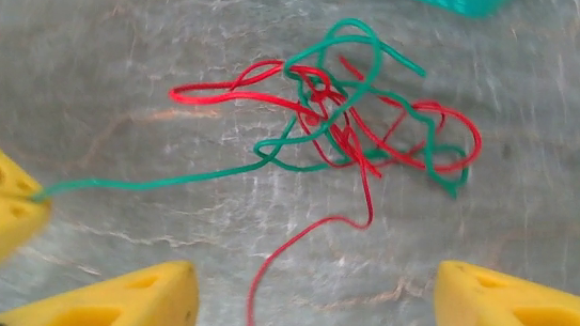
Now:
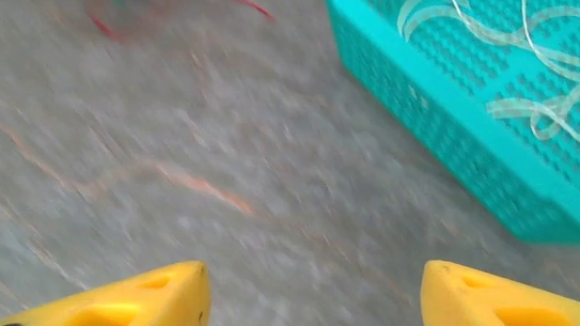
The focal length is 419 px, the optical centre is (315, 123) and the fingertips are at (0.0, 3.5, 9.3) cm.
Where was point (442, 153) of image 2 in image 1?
out of view
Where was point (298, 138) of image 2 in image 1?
[235, 31]
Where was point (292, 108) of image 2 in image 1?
[220, 8]
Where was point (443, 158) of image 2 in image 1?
out of view
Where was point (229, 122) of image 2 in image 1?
[171, 49]
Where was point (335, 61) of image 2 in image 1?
out of view
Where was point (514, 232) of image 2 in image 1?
[463, 12]
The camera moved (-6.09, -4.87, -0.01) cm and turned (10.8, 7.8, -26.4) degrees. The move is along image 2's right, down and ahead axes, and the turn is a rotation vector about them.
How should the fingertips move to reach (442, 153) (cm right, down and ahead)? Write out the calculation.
Same point in image 1: out of view, so can't triangulate
Depth by eye ≈ 26.9 cm
Right of the camera = (x − centre x) × depth ÷ focal length = (442 − 315) × 26.9 ÷ 419 = 8.2 cm
Down from the camera = (y − centre y) × depth ÷ focal length = (153 − 123) × 26.9 ÷ 419 = 1.9 cm
From the fingertips = (right, down, depth) − fingertips = (8.2, 1.9, 26.9) − (0.0, 3.5, 9.3) = (8.2, -1.6, 17.6) cm
If I closed now, would that point be between the fingertips? no
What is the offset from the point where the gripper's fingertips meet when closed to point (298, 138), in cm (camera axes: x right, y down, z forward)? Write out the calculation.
Same point in image 1: (235, 31)
Lens distortion: small
Without the rotation = (235, 31) rotated by (-10.8, -7.8, 26.4) degrees = (211, 69)
Disparity in x = 211 − 298 = -87 px
Pixels from centre = 211 − 315 = -104 px
Depth = (focal length × move right − pixels from centre × move ahead) ÷ disparity = (419 × (-6.09) − (-104) × (-0.01)) ÷ (-87) = (-2551.71 − 1.04) ÷ (-87) = -2552.75 ÷ (-87) = 29.3 cm
Right of the camera = (x − centre x) × depth ÷ focal length = (298 − 315) × 29.3 ÷ 419 = -1.2 cm
Down from the camera = (y − centre y) × depth ÷ focal length = (138 − 123) × 29.3 ÷ 419 = 1.0 cm
From the fingertips = (right, down, depth) − fingertips = (-1.2, 1.0, 29.3) − (0.0, 3.5, 9.3) = (-1.2, -2.5, 20.0) cm
If I closed now, would that point be between the fingertips? no
